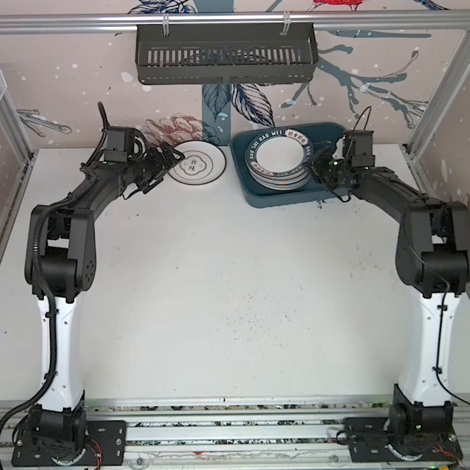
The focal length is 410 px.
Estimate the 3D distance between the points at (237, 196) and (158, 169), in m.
0.26
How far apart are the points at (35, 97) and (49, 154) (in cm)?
19.0
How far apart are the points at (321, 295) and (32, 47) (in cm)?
92.1
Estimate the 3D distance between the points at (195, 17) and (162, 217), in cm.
50.2
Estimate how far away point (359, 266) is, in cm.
97.9
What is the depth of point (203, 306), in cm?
91.7
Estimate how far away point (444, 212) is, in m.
0.64
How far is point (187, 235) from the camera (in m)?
1.05
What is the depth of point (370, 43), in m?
1.01
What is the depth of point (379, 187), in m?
0.75
